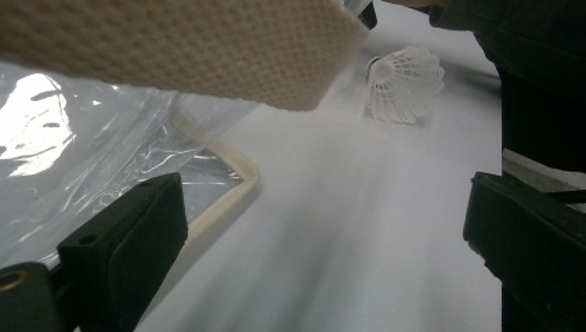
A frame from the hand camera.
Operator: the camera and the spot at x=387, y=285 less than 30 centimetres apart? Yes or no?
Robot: yes
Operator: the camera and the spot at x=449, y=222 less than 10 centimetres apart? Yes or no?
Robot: no
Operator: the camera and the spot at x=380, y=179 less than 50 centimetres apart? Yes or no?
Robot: yes
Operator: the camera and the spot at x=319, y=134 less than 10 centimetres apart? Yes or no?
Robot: no
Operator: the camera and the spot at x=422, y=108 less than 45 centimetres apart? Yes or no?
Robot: yes
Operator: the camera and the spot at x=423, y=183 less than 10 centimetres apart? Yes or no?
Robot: no
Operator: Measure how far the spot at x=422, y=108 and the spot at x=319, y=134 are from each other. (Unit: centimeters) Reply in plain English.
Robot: The actual distance between the spot at x=422, y=108 and the spot at x=319, y=134 is close to 10.3 centimetres.
